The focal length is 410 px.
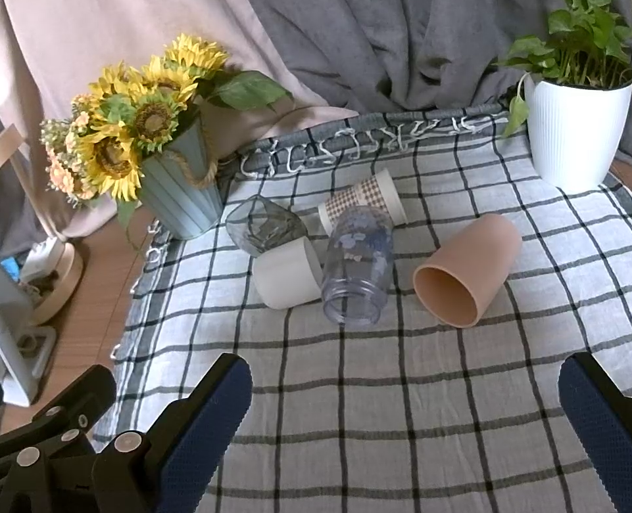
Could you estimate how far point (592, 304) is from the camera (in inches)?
12.92

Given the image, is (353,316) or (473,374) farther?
(353,316)

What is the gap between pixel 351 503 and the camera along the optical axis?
0.28 m

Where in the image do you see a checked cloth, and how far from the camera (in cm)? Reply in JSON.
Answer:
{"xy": [399, 417], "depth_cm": 32.5}

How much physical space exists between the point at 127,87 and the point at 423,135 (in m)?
0.43

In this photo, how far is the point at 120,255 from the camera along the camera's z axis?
0.65m

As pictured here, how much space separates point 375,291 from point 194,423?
29.8 centimetres

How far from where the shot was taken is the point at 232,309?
0.47 meters

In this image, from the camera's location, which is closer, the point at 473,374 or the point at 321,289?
the point at 473,374

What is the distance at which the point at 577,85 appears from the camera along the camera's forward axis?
0.34 m

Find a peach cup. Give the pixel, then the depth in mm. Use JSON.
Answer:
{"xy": [468, 278], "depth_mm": 324}

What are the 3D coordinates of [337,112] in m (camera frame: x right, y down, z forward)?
(0.030, -0.237, 0.643)

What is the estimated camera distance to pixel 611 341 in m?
0.29

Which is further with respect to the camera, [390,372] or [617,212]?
[617,212]

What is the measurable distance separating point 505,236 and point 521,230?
87 millimetres

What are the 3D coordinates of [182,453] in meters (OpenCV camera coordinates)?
(-0.032, 0.043, 0.080)

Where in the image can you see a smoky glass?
[266, 226]

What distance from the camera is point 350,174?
59.4 cm

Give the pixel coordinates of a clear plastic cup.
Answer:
(360,265)

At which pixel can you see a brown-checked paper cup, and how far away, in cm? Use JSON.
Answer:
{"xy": [360, 199], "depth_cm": 45.6}

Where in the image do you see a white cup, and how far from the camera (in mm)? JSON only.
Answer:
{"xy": [289, 276], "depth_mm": 411}

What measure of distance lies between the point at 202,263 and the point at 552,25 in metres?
0.51

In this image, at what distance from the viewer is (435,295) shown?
38.4 centimetres
